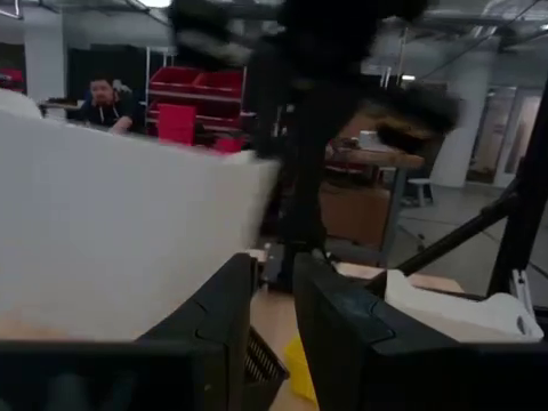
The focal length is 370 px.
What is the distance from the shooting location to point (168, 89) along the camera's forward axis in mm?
4401

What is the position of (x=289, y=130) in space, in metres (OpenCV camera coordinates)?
(0.009, -0.047, 0.232)

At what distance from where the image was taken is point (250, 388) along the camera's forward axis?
14.95 inches

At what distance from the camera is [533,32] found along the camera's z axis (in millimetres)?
4927

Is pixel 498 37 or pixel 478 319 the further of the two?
pixel 498 37

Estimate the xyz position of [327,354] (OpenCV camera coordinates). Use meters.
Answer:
(0.011, 0.032, 0.079)

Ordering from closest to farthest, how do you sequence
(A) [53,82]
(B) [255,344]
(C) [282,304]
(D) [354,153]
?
(B) [255,344] → (C) [282,304] → (D) [354,153] → (A) [53,82]

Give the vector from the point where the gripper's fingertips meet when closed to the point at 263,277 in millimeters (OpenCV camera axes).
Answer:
(-24, 122, 614)

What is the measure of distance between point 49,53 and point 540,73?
6391 mm

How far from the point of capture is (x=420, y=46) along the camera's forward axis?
4976mm

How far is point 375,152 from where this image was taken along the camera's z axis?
2.35 metres

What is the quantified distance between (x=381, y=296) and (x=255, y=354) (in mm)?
316

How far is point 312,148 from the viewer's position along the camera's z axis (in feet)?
0.80

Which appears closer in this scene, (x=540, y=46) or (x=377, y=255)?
(x=377, y=255)

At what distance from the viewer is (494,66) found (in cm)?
504.9

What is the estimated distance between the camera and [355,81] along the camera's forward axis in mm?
230

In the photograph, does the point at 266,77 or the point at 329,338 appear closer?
the point at 329,338

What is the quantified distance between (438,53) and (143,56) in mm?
3860

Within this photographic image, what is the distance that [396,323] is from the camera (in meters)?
0.07

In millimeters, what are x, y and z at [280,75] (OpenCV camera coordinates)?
(3, -78, 222)

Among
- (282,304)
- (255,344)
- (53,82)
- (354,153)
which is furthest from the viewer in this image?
(53,82)

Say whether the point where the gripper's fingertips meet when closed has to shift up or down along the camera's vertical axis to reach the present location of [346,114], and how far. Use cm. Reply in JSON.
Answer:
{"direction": "up", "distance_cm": 7.7}

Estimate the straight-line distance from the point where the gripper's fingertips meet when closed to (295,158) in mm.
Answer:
137

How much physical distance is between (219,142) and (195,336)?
2.44 meters

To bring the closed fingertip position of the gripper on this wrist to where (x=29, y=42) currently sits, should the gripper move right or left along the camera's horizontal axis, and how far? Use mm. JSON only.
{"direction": "left", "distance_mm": 3193}

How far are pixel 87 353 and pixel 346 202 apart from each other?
253.5 centimetres

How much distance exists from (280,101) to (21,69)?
18.583ft
